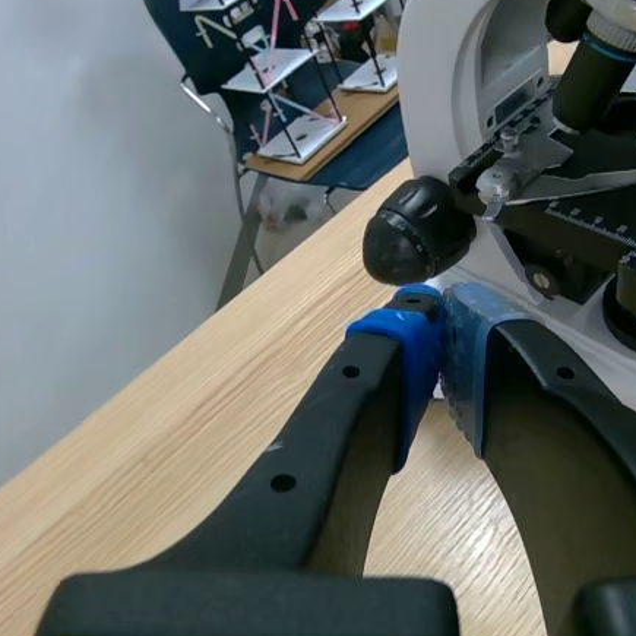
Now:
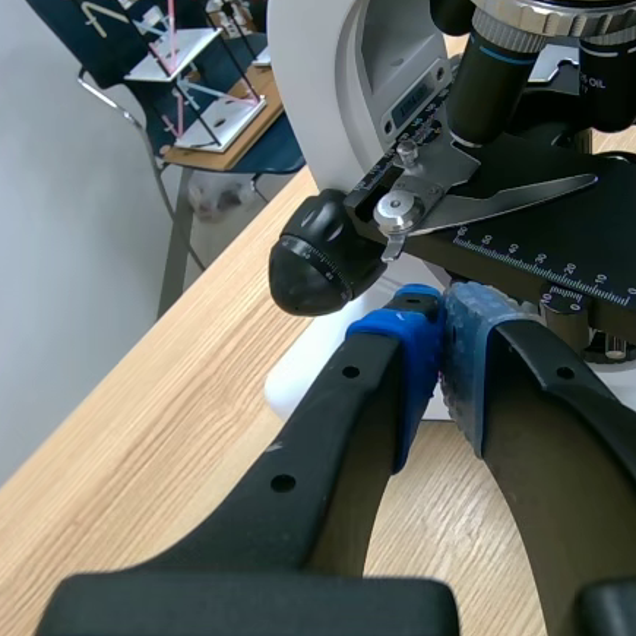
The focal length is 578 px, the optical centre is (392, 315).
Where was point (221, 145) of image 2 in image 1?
[301, 157]
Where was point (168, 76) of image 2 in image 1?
[263, 88]
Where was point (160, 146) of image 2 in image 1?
[243, 153]
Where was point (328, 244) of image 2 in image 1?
[421, 221]
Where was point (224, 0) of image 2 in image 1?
[320, 27]
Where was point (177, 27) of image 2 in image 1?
[276, 45]
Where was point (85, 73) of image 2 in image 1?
[187, 79]
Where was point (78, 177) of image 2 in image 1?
[164, 173]
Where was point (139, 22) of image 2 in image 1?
[243, 38]
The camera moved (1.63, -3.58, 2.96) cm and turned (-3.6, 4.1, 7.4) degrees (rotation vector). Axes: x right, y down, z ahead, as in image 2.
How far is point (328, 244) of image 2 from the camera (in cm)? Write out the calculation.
Same point in image 1: (421, 221)
Lens distortion: small
Corrected for the turn = (421, 221) rotated by (3.6, -4.1, -7.4) degrees = (365, 183)
Shift in y = 183 - 244 = -61 px
Pixels from centre = 183 - 315 = -132 px
Depth = (focal length * move down - pixels from centre * move ahead) / shift = (578 * (-3.58) - (-132) * 2.96) / (-61) = (-2069.24 - (-390.72)) / (-61) = -1678.52 / (-61) = 27.5 cm
